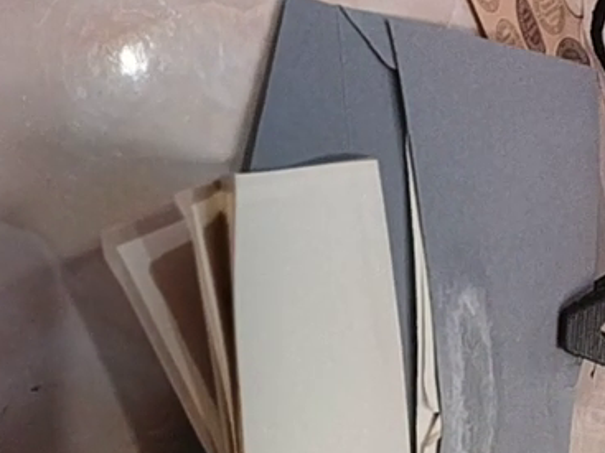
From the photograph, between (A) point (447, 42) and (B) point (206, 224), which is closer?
(B) point (206, 224)

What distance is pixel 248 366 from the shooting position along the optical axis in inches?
4.09

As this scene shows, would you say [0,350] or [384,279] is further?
[384,279]

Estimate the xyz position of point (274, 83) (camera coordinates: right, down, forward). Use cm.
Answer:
(-0.6, -3.1, 12.2)

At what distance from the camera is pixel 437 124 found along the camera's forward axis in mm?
155

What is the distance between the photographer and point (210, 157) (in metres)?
0.110

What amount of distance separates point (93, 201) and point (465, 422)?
12.2 cm

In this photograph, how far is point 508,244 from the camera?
17.4 centimetres

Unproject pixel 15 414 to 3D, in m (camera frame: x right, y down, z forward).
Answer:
(-0.045, 0.030, 0.081)

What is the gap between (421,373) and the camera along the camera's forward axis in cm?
14.6

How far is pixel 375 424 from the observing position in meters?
0.131

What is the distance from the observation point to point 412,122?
0.148m

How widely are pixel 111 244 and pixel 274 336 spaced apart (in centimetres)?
3.6

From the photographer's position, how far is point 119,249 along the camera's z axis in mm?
96

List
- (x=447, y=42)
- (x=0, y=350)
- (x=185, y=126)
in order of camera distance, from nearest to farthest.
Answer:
(x=0, y=350) < (x=185, y=126) < (x=447, y=42)

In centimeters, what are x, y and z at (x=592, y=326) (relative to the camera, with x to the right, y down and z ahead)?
(10.6, 3.5, 19.3)

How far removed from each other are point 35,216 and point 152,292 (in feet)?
0.079

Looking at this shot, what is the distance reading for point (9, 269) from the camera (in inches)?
3.26

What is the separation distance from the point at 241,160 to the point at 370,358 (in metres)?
0.053

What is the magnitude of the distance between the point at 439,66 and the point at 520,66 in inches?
1.87

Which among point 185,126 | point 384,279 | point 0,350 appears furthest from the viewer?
point 384,279

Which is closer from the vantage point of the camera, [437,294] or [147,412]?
[147,412]

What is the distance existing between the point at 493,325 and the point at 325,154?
80 millimetres
